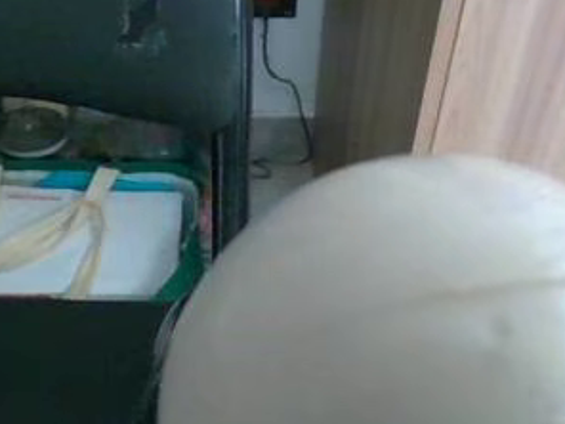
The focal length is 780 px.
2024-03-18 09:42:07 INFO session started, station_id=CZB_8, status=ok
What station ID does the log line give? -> The station ID in the log line is CZB_8.
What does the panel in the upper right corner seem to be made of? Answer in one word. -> Wood
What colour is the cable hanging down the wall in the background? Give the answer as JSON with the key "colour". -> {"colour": "black"}
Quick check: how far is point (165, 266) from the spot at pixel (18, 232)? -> Approximately 16.1cm.
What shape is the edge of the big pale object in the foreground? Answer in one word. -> Curved
